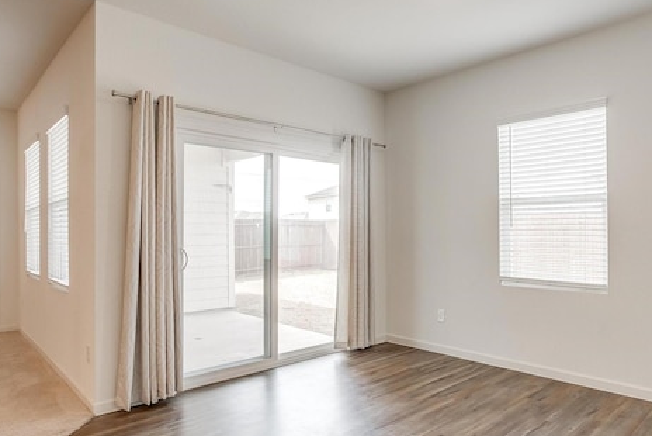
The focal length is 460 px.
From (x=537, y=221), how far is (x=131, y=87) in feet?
11.1

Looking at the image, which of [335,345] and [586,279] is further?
[335,345]

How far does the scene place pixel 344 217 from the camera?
4749mm

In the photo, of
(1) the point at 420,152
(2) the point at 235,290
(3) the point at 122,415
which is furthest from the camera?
(1) the point at 420,152

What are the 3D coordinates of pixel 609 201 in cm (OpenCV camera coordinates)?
(219, -13, 333)

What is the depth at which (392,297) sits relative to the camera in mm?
5120

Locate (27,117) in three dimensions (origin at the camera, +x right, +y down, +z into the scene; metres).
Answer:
(-3.47, -1.16, 5.84)

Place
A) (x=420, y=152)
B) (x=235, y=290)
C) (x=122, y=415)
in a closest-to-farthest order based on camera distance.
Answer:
(x=122, y=415) < (x=235, y=290) < (x=420, y=152)

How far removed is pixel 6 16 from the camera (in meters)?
3.71

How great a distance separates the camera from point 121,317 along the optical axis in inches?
134

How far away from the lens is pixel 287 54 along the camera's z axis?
4.23 m

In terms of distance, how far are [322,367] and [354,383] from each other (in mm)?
544

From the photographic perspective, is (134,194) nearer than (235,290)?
Yes

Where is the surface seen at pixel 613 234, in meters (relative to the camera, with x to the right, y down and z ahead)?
(2.22, 0.12, 3.30)

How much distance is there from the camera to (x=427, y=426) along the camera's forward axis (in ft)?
9.20

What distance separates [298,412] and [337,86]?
127 inches

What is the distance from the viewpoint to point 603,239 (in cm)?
339

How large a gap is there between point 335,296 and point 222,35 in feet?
8.70

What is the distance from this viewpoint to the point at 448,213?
4.52 m

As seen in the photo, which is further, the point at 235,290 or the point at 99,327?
the point at 235,290

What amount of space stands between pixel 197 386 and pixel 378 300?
86.2 inches

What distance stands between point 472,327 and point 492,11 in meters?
2.74

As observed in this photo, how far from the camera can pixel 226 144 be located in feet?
13.2
